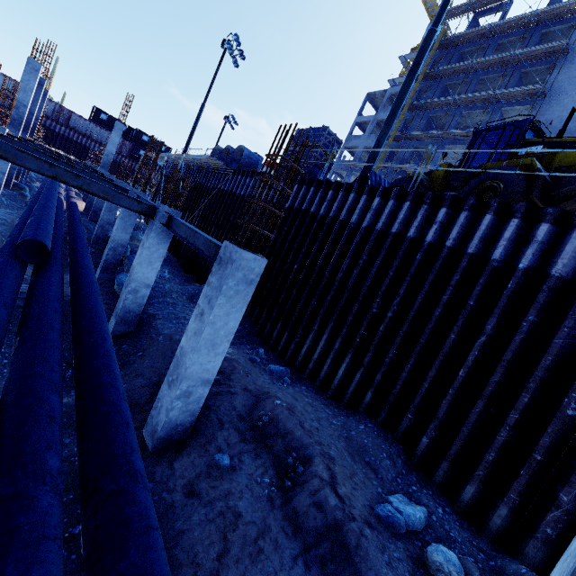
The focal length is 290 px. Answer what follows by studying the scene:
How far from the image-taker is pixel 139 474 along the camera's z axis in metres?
3.43

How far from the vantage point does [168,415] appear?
199 inches

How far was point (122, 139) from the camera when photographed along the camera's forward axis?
1773 inches

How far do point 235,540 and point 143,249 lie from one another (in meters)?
7.43

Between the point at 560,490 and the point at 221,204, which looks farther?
the point at 221,204

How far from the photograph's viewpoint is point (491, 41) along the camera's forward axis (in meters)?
32.2

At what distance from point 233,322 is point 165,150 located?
2213 inches

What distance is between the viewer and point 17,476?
2830 millimetres

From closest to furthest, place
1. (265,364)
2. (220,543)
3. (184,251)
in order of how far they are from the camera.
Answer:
1. (220,543)
2. (265,364)
3. (184,251)

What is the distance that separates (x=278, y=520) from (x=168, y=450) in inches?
88.4

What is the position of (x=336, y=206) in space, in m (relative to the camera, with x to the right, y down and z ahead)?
(1.60, -2.71, 9.59)

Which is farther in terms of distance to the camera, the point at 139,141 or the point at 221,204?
the point at 139,141

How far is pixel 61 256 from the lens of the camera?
365 inches

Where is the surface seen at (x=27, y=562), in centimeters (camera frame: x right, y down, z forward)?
(-207, 218, 228)

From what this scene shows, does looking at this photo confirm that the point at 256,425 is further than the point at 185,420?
Yes

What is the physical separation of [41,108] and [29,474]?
1250 inches

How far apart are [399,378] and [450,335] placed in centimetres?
152

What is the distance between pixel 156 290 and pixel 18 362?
7.85 m

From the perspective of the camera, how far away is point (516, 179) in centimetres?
782

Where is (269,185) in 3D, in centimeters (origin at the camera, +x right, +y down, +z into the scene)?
(-30, -165, 465)

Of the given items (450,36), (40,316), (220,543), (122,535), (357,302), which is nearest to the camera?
(122,535)

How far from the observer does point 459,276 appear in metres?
6.38

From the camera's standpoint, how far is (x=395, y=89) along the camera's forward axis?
4041 centimetres
